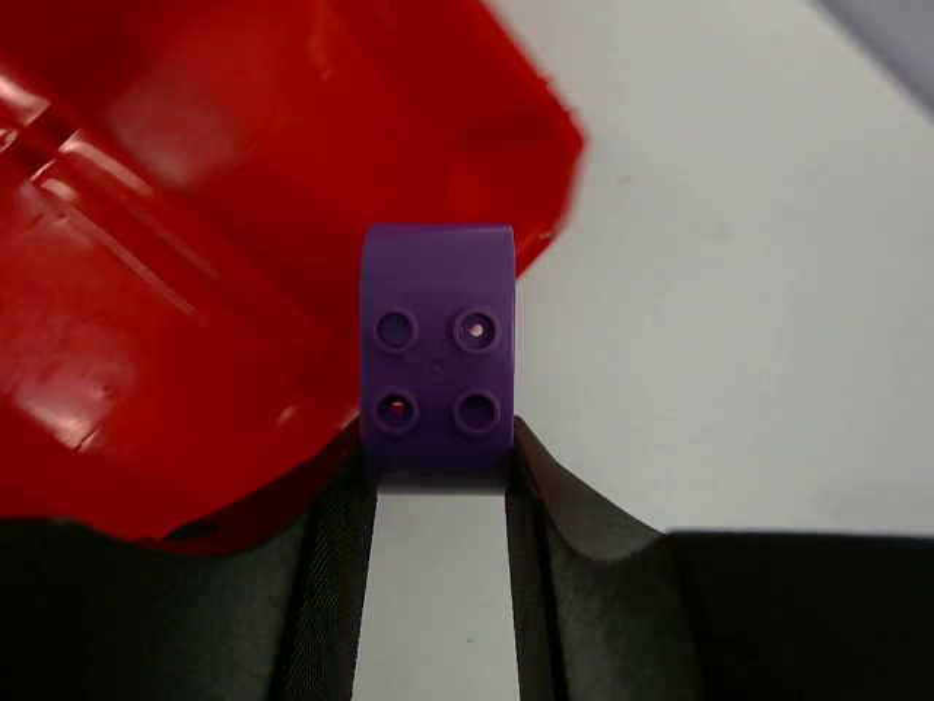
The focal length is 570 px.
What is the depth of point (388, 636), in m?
0.29
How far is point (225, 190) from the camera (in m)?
0.21
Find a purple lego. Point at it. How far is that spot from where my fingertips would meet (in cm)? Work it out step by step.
Where the fingertips would meet: at (442, 422), depth ~ 14.9 cm
Purple lego: at (435, 284), depth ~ 11.4 cm
Ahead = object depth - fingertip depth = 11.4 - 14.9 = -3.5 cm
Right of the fingertips ~ 0.0 cm
Down from the fingertips ~ -3.2 cm
Distance = sqrt(ahead**2 + right**2 + down**2) = sqrt((-3.5)**2 + 0.0**2 + (-3.2)**2) = 4.7 cm
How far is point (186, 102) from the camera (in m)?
0.20
